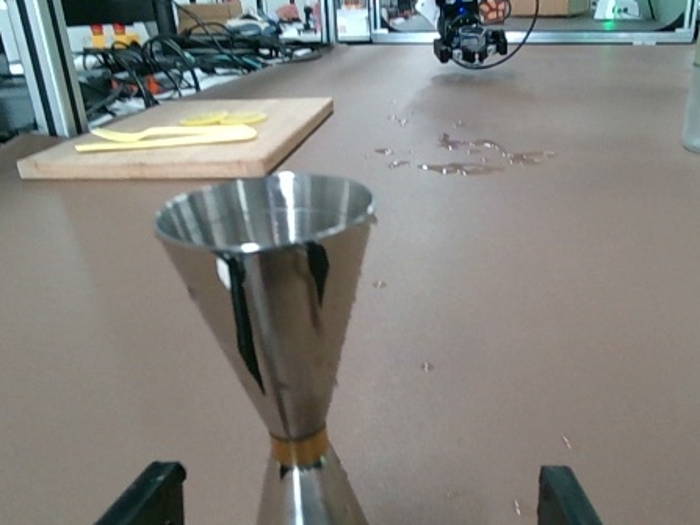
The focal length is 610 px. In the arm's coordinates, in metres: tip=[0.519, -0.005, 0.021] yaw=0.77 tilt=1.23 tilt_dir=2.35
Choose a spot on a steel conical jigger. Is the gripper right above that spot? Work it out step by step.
Steel conical jigger: pixel (265, 251)
Spot straight below the gripper: (367, 513)
Gap right in the picture ~ -0.012 m
Gap up in the picture ~ -0.021 m, ignoring height (the point only appears above the landing spot because of the viewpoint)
Picture right, in the arm's axes = (cos(yaw), sin(yaw)) = (cos(0.77), sin(0.77)) = (0.718, 0.696)
Picture up, in the arm's axes = (-sin(yaw), cos(yaw)) = (-0.696, 0.718)
Move = gap right * picture right + gap up * picture up = -0.012 * (0.718, 0.696) + (-0.021) * (-0.696, 0.718) = (0.006, -0.023) m
Goal = tip + move = (0.519, -0.005) + (0.006, -0.023) = (0.525, -0.028) m
Length of the move = sqrt(0.006**2 + (-0.023)**2) = 0.024 m
Lined up (within 0.02 m)? 0.024 >= 0.02, so no
